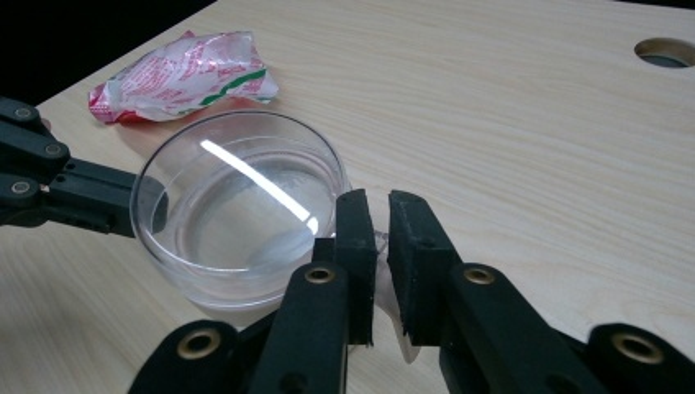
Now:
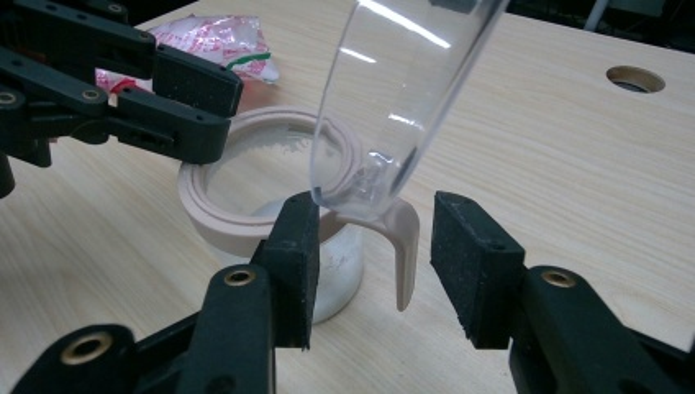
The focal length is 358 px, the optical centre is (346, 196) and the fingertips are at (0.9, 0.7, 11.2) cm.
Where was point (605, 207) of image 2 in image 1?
[639, 210]
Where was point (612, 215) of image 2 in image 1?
[647, 220]
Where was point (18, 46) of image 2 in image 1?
out of view
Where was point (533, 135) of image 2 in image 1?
[553, 131]
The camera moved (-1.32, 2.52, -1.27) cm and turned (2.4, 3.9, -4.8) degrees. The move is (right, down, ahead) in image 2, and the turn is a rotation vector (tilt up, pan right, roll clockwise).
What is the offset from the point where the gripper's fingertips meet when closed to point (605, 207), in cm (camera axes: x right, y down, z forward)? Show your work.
Same point in image 1: (639, 210)
Lens distortion: small
With the camera's turn undone = (639, 210) rotated by (-2.4, -3.9, 4.8) degrees = (599, 246)
Parallax in y = 246 - 207 = 39 px
Pixels from centre = 246 - 196 = 50 px
Depth = (focal length * move down - pixels from centre * move ahead) / parallax = (358 * 2.52 - 50 * (-1.27)) / 39 = (902.16 - (-63.5)) / 39 = 965.66 / 39 = 24.8 cm
Right of the camera ~ 18.1 cm
Down from the camera ~ 0.8 cm
From the fingertips = (right, down, depth) - fingertips = (18.1, 0.8, 24.8) - (0.9, 0.7, 11.2) = (17.2, 0.1, 13.6) cm
Between the fingers? no
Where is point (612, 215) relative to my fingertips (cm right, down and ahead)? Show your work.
Same point in image 1: (647, 220)
Lens distortion: small
With the camera's turn undone = (647, 220) rotated by (-2.4, -3.9, 4.8) degrees = (606, 256)
Parallax in y = 256 - 215 = 41 px
Pixels from centre = 256 - 196 = 60 px
Depth = (focal length * move down - pixels from centre * move ahead) / parallax = (358 * 2.52 - 60 * (-1.27)) / 41 = (902.16 - (-76.2)) / 41 = 978.36 / 41 = 23.9 cm
Right of the camera = (x - centre x) * depth / focal length = (612 - 346) * 23.9 / 358 = 17.8 cm
Down from the camera = (y - centre y) * depth / focal length = (215 - 196) * 23.9 / 358 = 1.3 cm
From the fingertips = (right, down, depth) - fingertips = (17.8, 1.3, 23.9) - (0.9, 0.7, 11.2) = (16.9, 0.6, 12.7) cm
Between the fingers? no
